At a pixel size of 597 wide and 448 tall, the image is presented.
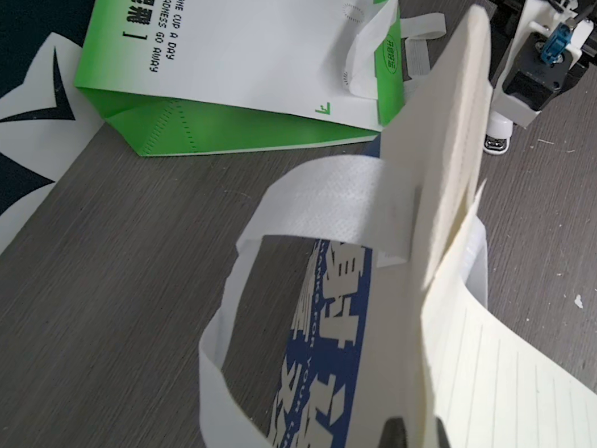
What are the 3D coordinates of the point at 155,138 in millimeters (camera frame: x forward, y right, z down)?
(413, -124, -75)

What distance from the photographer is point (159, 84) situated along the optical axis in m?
0.351

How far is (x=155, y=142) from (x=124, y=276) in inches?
4.74

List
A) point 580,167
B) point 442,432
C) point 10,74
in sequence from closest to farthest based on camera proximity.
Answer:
point 442,432 → point 580,167 → point 10,74

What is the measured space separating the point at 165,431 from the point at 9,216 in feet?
0.838

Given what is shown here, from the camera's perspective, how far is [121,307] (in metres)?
0.401

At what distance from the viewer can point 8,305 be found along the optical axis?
432 mm

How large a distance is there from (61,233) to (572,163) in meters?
0.503

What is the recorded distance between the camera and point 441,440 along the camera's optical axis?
71 mm

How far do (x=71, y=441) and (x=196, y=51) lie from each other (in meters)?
0.317

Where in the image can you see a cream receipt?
(517,418)

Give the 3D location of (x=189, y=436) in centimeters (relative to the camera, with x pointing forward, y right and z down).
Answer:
(34.5, -8.1, 16.1)

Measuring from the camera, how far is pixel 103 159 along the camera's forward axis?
46.2cm

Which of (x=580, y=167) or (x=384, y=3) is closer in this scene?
(x=580, y=167)

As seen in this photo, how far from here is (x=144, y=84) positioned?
1.149 feet

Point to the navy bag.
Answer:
[316, 368]

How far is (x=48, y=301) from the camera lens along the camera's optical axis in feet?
1.387

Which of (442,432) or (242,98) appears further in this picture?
(242,98)

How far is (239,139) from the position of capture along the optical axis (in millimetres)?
401
